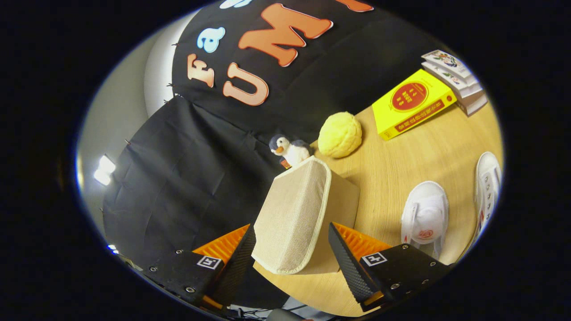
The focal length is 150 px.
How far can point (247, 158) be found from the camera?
1.042m

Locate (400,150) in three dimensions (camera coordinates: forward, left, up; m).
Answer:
(0.281, -0.270, 0.043)

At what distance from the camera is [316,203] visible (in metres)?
0.231

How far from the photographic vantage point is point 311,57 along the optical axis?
1.376 ft

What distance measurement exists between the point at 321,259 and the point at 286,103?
762 millimetres

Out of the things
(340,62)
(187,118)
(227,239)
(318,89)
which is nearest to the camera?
(227,239)

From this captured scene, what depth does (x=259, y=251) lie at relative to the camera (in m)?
0.240

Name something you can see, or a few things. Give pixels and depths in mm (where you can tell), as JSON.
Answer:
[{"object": "yellow book", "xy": [413, 103]}, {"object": "wooden table", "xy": [415, 151], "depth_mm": 239}, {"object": "yellow plush ball", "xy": [340, 134], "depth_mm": 399}, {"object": "beige fabric storage box", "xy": [345, 196], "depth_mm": 278}, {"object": "small penguin toy", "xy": [289, 150], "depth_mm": 625}]

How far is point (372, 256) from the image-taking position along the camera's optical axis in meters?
0.064

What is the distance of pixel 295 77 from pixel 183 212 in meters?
1.082

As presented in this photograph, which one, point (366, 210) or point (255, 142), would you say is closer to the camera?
point (366, 210)

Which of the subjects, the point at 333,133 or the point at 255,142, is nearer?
the point at 333,133

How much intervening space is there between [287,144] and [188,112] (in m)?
0.999

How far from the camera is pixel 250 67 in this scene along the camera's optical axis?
534mm

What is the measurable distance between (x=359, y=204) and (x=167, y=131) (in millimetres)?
1319

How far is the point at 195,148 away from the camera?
0.903 meters

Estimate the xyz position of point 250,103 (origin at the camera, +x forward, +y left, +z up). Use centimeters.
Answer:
(79.1, 24.0, 43.7)

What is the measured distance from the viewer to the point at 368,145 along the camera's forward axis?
40.2cm
